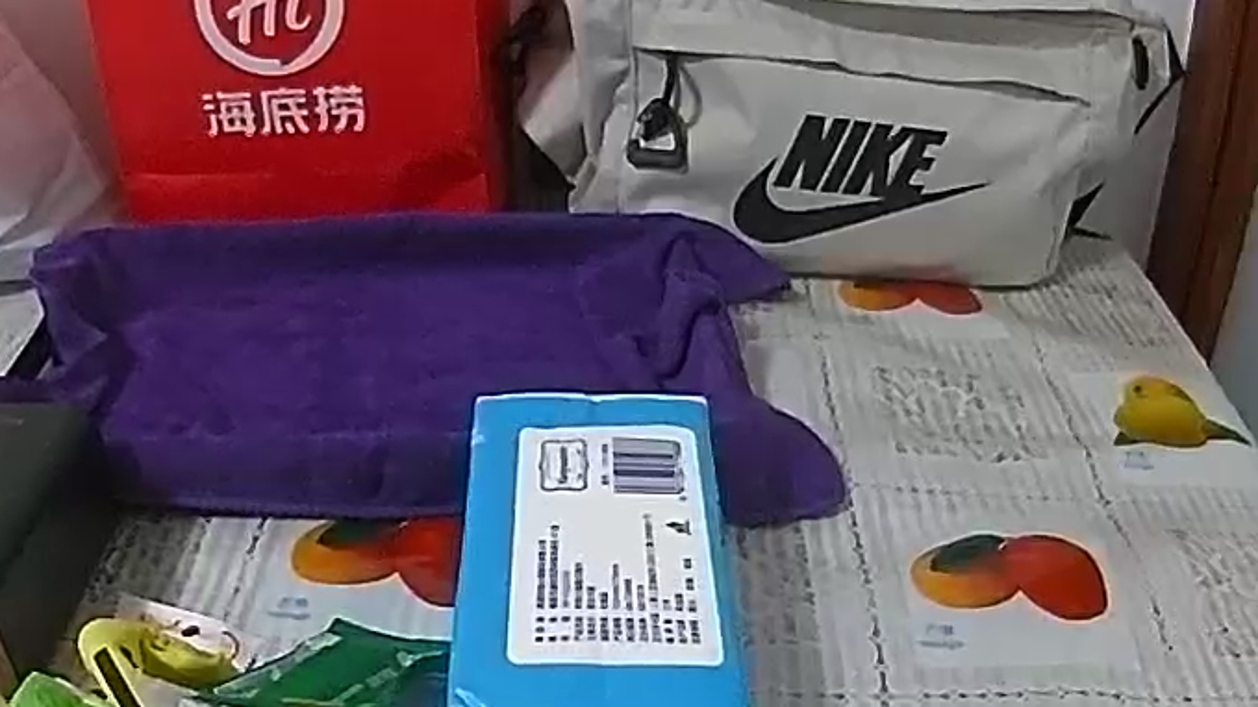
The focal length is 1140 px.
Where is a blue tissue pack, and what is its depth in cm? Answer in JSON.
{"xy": [604, 602], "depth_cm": 34.8}
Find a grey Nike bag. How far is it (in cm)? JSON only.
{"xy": [856, 130], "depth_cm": 57.3}
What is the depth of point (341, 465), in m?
0.46
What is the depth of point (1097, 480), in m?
0.47
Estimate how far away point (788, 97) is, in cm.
57.3
